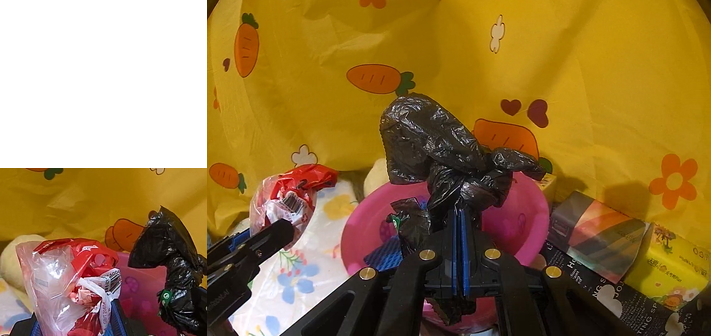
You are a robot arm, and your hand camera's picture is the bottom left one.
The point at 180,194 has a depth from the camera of 37 centimetres.
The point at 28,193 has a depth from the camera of 43 centimetres.
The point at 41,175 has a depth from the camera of 43 centimetres.
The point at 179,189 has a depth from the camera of 37 centimetres.
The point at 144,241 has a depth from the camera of 21 centimetres.
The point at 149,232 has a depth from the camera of 21 centimetres.
